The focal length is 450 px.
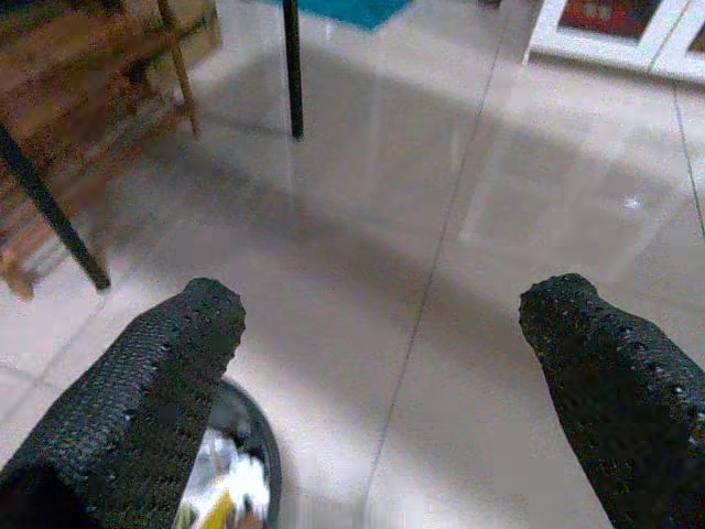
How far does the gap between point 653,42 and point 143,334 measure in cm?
167.8

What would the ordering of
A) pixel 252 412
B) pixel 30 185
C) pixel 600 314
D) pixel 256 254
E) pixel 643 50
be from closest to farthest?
pixel 600 314, pixel 252 412, pixel 30 185, pixel 256 254, pixel 643 50

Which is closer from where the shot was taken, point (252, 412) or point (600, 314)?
point (600, 314)

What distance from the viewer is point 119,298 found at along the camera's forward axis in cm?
82.7

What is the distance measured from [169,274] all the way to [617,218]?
0.973 m

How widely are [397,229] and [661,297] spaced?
544 mm

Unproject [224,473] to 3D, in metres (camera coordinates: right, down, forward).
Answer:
(-0.158, 0.263, 0.548)

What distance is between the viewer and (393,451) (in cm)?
69.2

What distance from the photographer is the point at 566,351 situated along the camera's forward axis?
8.4cm

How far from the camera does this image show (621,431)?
0.225ft

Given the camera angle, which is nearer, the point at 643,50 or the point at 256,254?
the point at 256,254

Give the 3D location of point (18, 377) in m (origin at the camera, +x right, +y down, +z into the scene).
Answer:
(-0.549, 0.192, 0.730)

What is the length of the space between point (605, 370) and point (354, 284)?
80.1cm

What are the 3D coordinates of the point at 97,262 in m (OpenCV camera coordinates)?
(-0.500, 0.004, 0.871)

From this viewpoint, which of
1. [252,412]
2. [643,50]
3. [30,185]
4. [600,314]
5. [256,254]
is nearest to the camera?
[600,314]

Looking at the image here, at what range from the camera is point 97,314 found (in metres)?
0.804

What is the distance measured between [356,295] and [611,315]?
30.95 inches

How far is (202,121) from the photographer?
3.770ft

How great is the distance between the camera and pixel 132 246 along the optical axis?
35.32 inches

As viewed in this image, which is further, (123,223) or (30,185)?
(123,223)

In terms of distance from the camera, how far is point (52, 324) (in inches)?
31.07

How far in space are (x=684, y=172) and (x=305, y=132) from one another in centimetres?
95.2

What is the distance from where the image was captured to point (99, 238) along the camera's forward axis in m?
0.904
